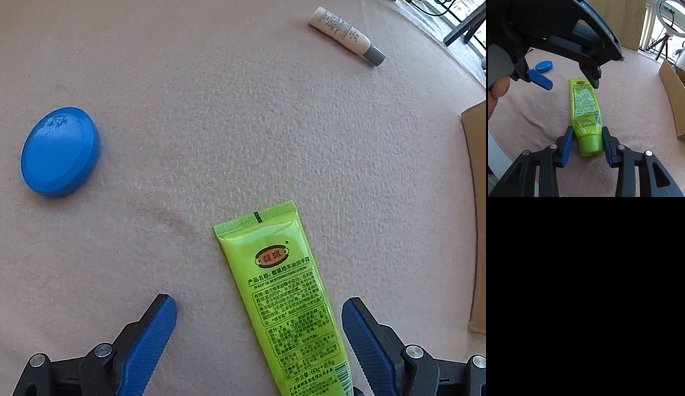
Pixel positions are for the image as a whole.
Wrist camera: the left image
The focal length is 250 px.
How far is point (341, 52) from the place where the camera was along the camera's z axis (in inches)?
7.20

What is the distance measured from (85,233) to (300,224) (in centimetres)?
11.4

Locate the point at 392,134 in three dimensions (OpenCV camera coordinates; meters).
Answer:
(0.116, -0.053, 0.172)

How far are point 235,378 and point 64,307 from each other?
103mm

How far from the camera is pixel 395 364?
5.5cm

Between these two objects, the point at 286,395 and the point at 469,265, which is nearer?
the point at 286,395

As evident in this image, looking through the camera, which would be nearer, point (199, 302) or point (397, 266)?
point (199, 302)

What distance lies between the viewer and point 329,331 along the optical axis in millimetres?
113

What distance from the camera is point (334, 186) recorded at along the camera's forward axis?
15.0cm

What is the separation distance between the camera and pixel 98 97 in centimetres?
13.2

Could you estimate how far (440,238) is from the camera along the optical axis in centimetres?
16.3

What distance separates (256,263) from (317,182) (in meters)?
0.062

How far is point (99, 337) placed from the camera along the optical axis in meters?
0.104

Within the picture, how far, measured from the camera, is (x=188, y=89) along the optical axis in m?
0.144

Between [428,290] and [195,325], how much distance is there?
0.570ft

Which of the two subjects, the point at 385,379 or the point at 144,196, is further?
the point at 144,196

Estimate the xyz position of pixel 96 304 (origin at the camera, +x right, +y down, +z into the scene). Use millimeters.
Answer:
(-78, 52, 108)
